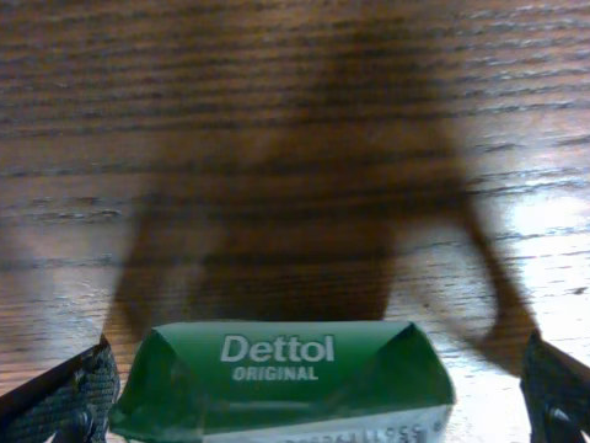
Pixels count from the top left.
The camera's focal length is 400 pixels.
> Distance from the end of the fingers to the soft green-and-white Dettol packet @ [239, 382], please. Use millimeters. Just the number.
30
